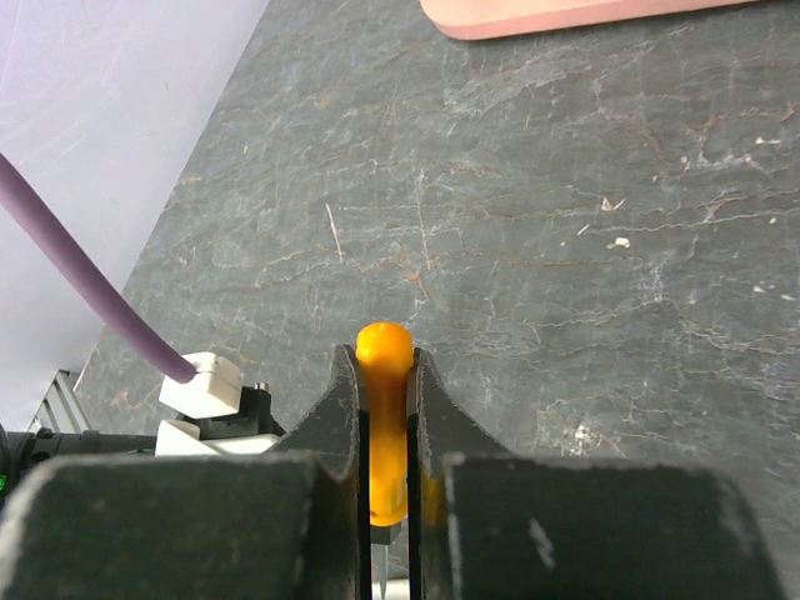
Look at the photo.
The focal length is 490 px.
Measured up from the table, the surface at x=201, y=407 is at 155mm.
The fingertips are 131mm off the table.
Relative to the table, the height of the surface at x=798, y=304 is 0mm.
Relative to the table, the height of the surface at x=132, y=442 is 136mm.
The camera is 243mm above the table.
